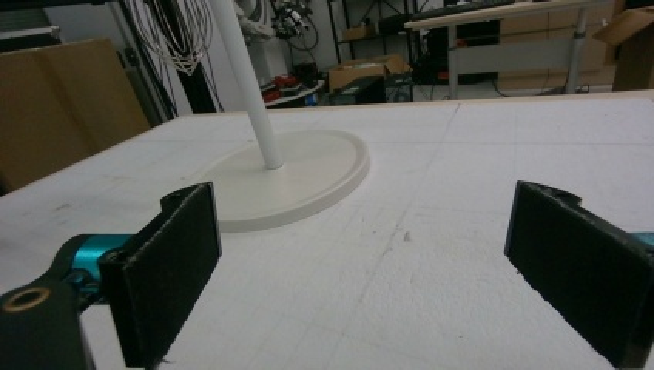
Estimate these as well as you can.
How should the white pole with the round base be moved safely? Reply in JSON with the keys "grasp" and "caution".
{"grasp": "Close the jaws around the pole low down, near the base", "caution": "Move it slowly and keep it upright so it doesn't tip over"}
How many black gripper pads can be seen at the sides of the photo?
There are two black gripper pads.
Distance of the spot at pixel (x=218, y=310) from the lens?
212 mm
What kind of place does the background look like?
A cluttered workshop or lab
